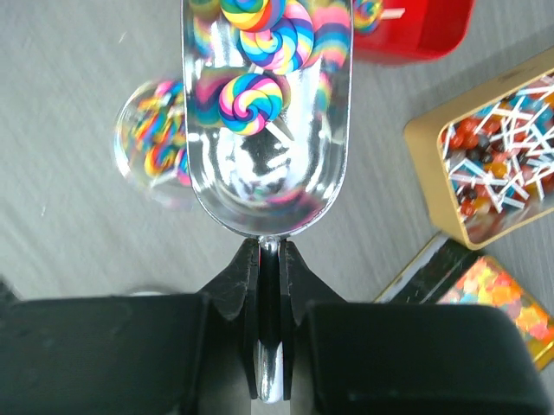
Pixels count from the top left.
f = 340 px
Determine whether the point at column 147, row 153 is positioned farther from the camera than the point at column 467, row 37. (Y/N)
N

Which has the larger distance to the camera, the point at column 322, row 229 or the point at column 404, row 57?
point at column 322, row 229

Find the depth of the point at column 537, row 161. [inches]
12.1

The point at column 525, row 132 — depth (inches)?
11.7

